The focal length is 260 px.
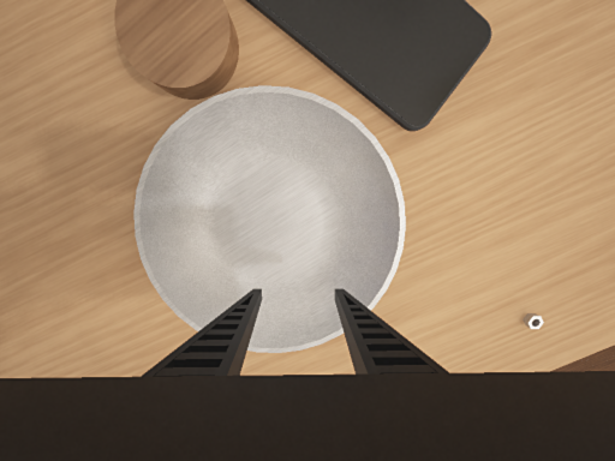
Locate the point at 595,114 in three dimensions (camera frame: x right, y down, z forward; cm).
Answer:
(18.3, -7.4, 16.9)

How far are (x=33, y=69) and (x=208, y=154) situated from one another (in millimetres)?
116

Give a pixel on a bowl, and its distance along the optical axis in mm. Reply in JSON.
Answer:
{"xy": [269, 214], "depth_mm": 170}

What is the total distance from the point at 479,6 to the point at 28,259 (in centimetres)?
32.5

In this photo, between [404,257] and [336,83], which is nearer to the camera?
[336,83]

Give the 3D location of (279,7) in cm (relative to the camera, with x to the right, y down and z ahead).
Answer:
(-1.6, -12.3, 14.6)

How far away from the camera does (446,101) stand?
0.165 m

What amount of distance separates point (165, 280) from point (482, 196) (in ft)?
0.675

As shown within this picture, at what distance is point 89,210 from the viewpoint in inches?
6.73

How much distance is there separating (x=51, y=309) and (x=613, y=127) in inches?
15.45

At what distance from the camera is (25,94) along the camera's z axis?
158mm

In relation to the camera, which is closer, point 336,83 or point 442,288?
point 336,83

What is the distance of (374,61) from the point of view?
0.500 ft

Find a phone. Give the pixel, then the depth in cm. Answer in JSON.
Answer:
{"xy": [389, 47], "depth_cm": 15.1}

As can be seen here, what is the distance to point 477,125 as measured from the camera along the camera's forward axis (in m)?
0.168

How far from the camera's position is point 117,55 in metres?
0.156

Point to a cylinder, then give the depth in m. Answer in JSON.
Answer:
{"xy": [179, 43], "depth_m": 0.137}

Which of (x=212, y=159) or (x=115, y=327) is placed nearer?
(x=212, y=159)

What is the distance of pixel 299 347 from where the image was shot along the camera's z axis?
0.157 meters

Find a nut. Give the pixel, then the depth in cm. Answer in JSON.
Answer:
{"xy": [535, 318], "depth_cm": 18.7}

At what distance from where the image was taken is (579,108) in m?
0.168
